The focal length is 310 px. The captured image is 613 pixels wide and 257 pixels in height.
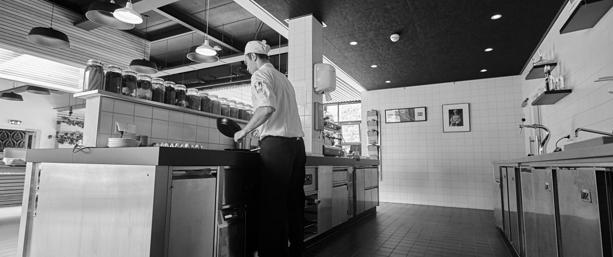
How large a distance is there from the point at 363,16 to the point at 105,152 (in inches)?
135

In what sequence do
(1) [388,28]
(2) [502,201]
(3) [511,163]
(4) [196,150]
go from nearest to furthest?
(4) [196,150], (3) [511,163], (2) [502,201], (1) [388,28]

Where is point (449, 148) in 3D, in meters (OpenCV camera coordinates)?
(3.21, 0.45, 6.96)

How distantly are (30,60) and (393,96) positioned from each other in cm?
790

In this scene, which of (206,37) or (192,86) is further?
(192,86)

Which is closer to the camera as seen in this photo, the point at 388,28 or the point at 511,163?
the point at 511,163

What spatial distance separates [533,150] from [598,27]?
2769 millimetres

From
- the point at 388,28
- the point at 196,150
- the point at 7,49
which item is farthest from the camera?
the point at 7,49

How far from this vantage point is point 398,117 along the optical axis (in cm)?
750

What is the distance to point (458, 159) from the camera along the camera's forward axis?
6.86 metres

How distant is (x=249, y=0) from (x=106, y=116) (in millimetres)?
2325

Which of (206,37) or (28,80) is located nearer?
(206,37)

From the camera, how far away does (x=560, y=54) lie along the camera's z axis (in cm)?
403

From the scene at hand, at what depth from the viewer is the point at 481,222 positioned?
4.76m

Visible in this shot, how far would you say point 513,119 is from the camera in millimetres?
6452

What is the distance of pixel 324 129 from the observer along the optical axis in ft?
13.8

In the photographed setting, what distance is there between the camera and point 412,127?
24.0ft

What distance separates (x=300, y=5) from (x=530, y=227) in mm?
3210

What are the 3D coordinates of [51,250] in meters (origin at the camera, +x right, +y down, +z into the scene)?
(-1.46, 0.70, 1.75)

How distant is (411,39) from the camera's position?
15.5ft

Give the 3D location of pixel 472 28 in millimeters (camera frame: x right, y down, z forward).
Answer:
(2327, -1400, 4346)

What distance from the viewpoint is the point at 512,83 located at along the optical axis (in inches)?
256

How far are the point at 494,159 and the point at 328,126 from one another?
166 inches
